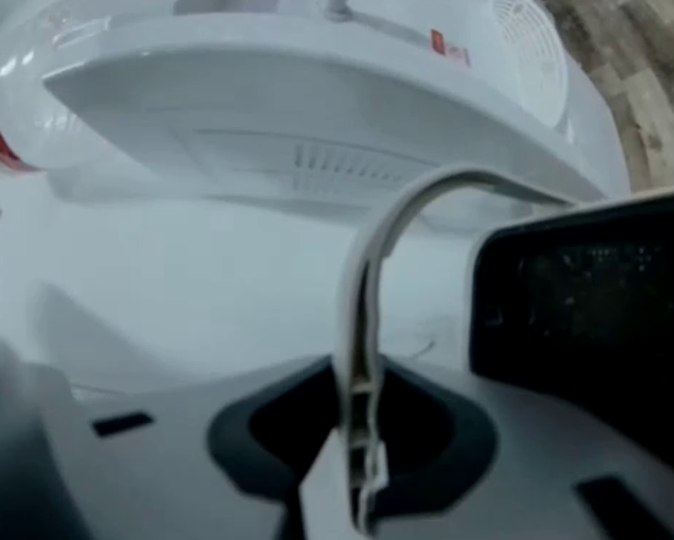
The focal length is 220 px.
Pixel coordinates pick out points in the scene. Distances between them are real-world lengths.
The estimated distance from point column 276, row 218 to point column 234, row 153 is 16 centimeters.
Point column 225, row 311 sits 33 centimeters from the camera.
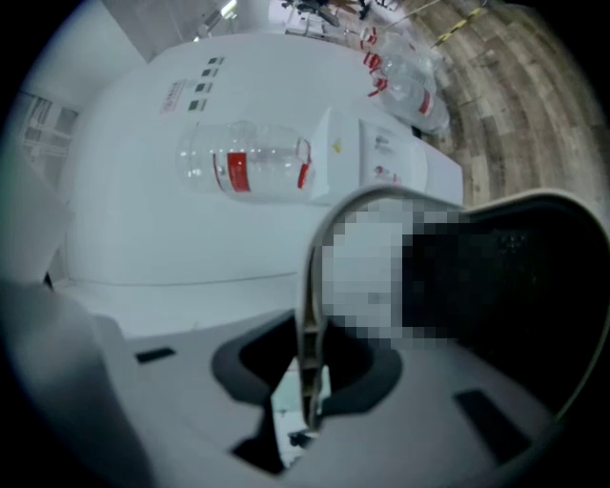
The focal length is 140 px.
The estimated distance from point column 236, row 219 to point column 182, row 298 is 53 centimeters.
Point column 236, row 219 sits 61 centimeters from the camera.
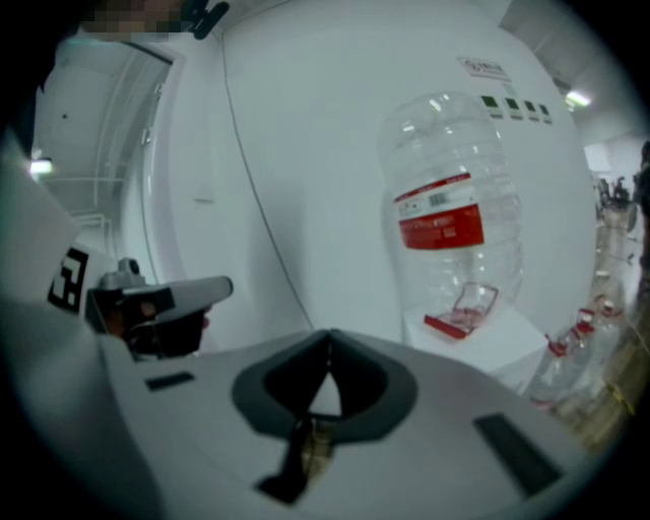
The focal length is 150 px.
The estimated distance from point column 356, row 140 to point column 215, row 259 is 68 centimeters.
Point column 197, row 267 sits 48 centimeters from the camera.
